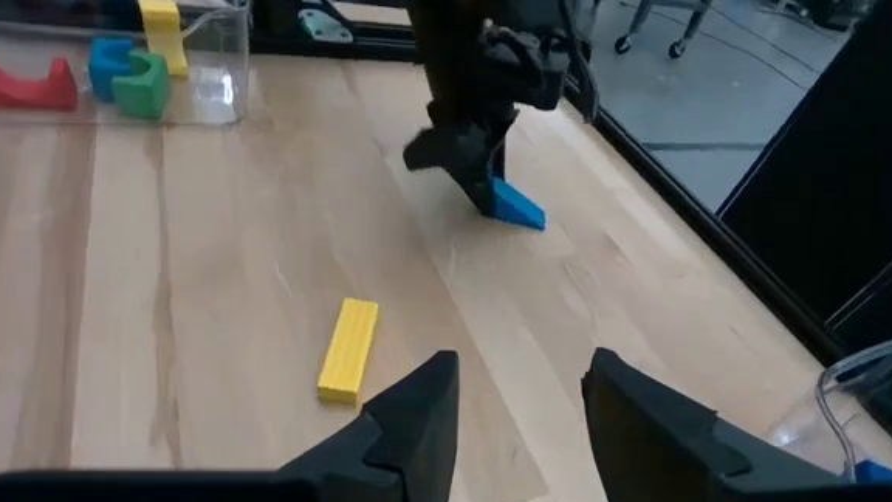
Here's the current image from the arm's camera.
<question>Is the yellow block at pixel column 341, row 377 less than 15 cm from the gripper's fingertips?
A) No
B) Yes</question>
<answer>A</answer>
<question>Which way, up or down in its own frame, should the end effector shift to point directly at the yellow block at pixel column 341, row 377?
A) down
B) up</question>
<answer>A</answer>
